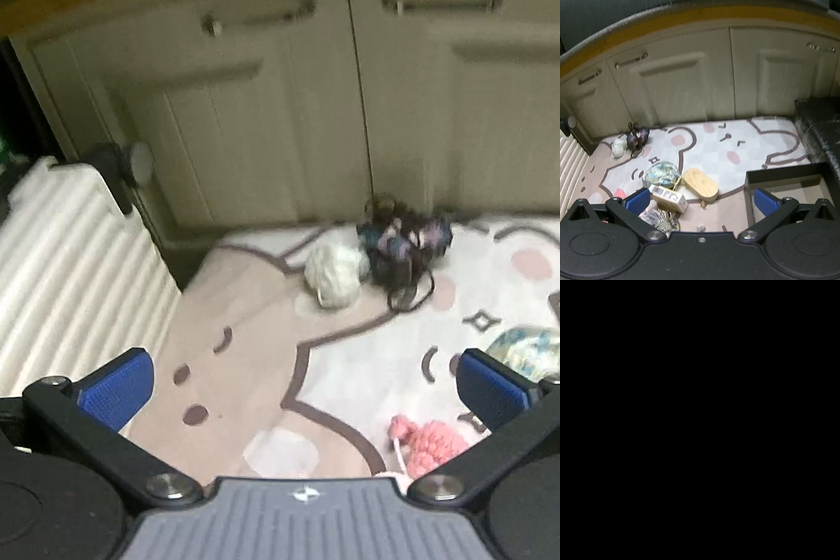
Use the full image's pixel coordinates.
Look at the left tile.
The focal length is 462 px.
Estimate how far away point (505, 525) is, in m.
0.05
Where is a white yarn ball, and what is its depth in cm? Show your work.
Location: (334, 273)
Endpoints: (329, 308), (339, 244)
Size in pixels = sqrt((339 - 329)^2 + (308 - 244)^2) = 65 px
True size: about 6.3 cm
Distance = focal length * true size / size in pixels = 462 * 6.3 / 65 = 44.8 cm
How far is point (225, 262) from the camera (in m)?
0.53
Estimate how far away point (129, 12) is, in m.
0.38
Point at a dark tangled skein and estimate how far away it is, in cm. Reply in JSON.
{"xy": [404, 245], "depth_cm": 44.0}
